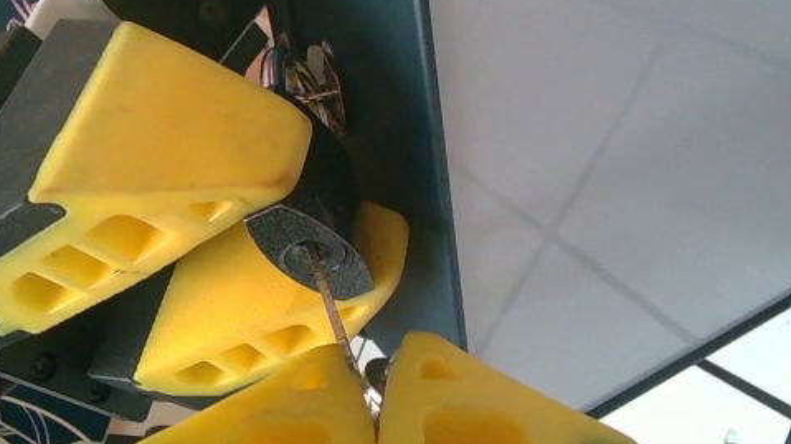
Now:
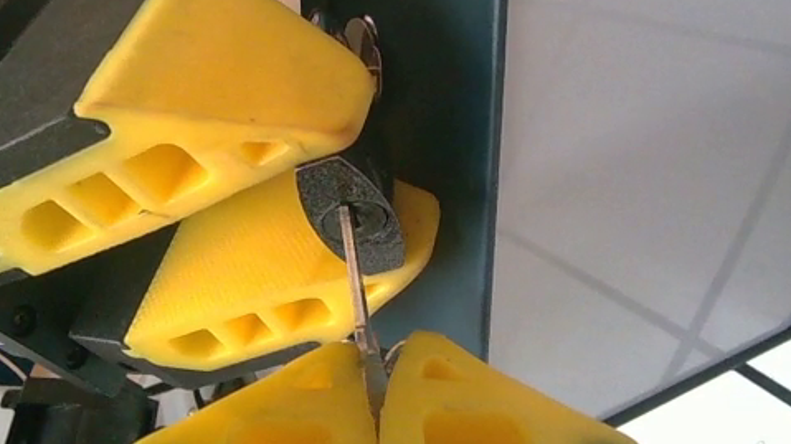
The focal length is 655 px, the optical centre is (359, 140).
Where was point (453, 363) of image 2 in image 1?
on the gripper
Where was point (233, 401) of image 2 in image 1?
on the gripper
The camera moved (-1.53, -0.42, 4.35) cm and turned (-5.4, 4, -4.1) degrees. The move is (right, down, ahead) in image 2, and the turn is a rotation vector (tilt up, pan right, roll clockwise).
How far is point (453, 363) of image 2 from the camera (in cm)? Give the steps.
Same point in image 1: it moves with the camera, so can't triangulate
Depth ~ 8.2 cm
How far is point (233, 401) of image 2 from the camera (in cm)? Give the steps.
Same point in image 1: it moves with the camera, so can't triangulate
Depth ~ 7.4 cm
